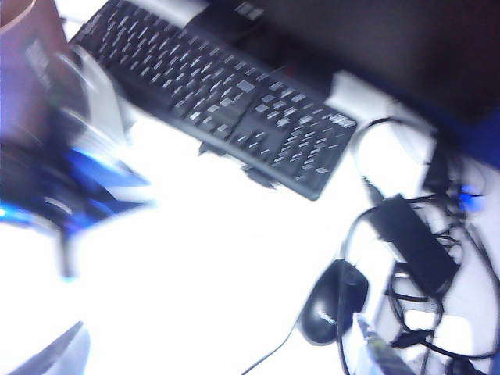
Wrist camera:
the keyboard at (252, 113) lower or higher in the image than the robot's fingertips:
higher
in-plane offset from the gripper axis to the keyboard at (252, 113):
left: 0.3 centimeters, down: 10.0 centimeters
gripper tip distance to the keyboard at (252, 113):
45.0 centimeters
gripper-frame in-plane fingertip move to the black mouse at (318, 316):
right: 7.7 centimeters, down: 25.7 centimeters
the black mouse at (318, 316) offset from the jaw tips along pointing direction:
20.9 centimeters
